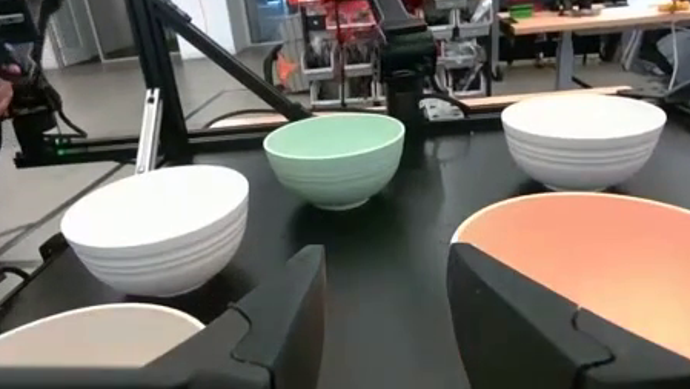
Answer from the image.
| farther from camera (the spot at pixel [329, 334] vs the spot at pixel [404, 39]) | The spot at pixel [404, 39] |
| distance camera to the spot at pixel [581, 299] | 306 mm |
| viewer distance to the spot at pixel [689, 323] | 262 mm |
